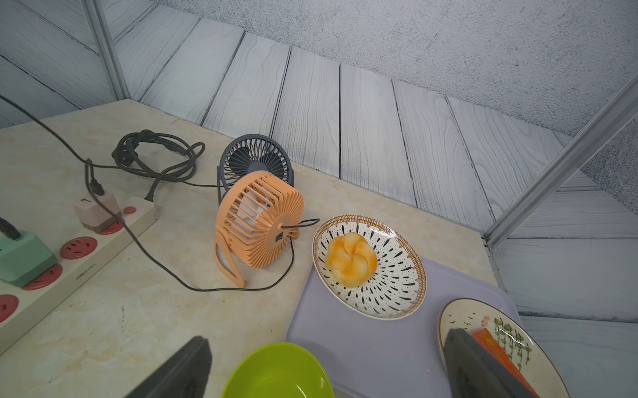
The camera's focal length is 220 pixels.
(1) Identify whichever of the surface at (147,275) and the surface at (302,20) lies farther from the camera. Answer in a sentence.
Solution: Of the pair the surface at (147,275) and the surface at (302,20), the one farther out is the surface at (302,20).
(2) Which object lies further away from the lens, the surface at (203,44) or the surface at (387,256)? Answer in a sentence.
Solution: In this photo, of the surface at (203,44) and the surface at (387,256), the more distant one is the surface at (203,44).
(3) How much further from the camera does the surface at (76,148) appear to be than the surface at (220,383)? Answer in a sentence.
Solution: Depth-wise, the surface at (76,148) exceeds the surface at (220,383) by 8.1 inches.
(4) Need depth of the surface at (191,263) from the camera. Answer in a sentence.
Solution: From the viewpoint of this photo, the surface at (191,263) is 13.5 inches away.
(5) What's the spatial distance between the surface at (147,275) and the surface at (203,44)? Answer in a sentence.
Solution: distance from the surface at (147,275) to the surface at (203,44) is roughly 22.3 inches
